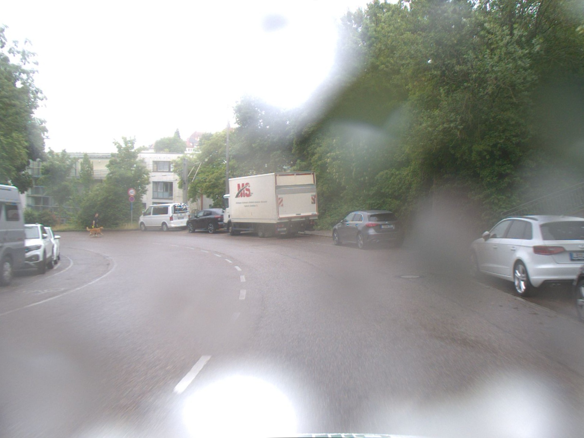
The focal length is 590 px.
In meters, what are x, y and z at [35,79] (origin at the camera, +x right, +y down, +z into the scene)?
(-11.03, -5.73, 25.78)

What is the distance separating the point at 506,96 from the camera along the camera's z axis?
64.7ft

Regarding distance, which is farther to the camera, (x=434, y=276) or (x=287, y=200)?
(x=287, y=200)

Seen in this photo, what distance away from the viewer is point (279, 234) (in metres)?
34.2

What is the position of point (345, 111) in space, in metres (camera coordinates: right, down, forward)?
(3.79, -7.30, 41.99)

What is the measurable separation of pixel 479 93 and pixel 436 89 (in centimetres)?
230

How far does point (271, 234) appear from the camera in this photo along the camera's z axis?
3328cm

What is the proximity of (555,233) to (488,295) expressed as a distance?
1.57 m

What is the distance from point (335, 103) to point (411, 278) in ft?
88.7

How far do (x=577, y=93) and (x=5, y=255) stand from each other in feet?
60.6

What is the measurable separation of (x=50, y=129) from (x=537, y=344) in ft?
79.6

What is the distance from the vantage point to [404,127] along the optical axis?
23.0 m

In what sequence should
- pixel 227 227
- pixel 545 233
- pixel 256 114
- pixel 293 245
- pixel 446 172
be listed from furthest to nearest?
pixel 256 114 → pixel 227 227 → pixel 293 245 → pixel 446 172 → pixel 545 233

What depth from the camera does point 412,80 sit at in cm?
2240

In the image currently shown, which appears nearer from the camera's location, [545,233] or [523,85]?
[545,233]

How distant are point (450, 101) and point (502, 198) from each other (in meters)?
3.84

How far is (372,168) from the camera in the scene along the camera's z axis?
3091 centimetres

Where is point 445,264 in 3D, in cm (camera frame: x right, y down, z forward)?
(418, 119, 1590)

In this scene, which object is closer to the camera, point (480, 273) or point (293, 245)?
point (480, 273)

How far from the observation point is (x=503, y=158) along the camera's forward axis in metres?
20.8

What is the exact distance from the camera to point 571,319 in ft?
27.1

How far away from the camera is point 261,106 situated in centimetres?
5876

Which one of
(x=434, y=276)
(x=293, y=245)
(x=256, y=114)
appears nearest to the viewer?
(x=434, y=276)
